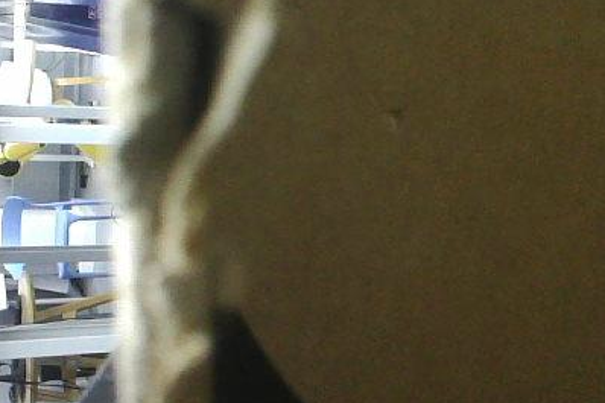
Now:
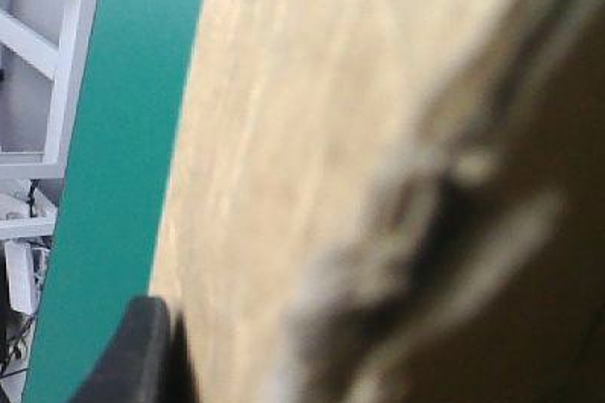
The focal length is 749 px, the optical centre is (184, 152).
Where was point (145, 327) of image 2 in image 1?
on the gripper
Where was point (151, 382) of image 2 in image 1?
on the gripper
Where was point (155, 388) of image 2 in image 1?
on the gripper
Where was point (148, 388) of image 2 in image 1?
on the gripper
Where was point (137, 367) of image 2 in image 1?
on the gripper
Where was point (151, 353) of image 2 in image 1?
on the gripper
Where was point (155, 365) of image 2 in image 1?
on the gripper
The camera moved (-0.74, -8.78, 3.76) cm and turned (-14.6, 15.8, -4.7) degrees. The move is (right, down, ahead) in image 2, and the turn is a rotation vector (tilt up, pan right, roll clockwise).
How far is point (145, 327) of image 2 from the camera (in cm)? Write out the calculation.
In image 1: it moves with the camera, so can't triangulate
Depth by eye ≈ 10.2 cm
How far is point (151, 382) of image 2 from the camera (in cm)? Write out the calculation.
In image 1: it moves with the camera, so can't triangulate
Depth by eye ≈ 8.8 cm
